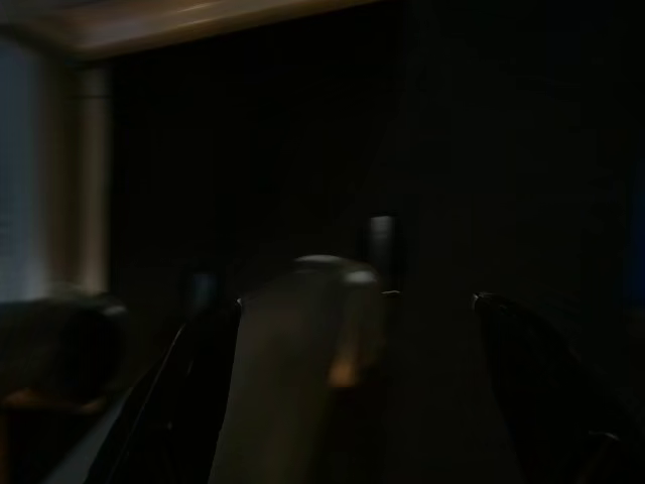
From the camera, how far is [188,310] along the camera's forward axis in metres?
0.648

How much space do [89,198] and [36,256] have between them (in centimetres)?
12.8

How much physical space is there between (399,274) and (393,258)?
2.4 centimetres

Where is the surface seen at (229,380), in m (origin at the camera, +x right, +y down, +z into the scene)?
(-0.022, 0.034, 0.097)

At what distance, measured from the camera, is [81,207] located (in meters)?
0.707

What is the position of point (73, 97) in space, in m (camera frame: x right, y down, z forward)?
(-0.446, -0.247, 0.722)

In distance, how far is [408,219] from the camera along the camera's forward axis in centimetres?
58.2

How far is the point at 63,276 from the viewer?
68.1 cm

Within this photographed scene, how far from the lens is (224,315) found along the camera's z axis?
97 mm

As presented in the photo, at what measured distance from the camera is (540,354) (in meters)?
0.079

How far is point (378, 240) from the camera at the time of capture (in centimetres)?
58.5

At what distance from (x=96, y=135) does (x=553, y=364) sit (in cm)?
82.5

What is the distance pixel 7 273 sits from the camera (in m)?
0.605

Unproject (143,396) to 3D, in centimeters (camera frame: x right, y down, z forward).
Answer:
(-3.2, 2.8, 7.2)

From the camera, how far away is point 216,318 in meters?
0.095
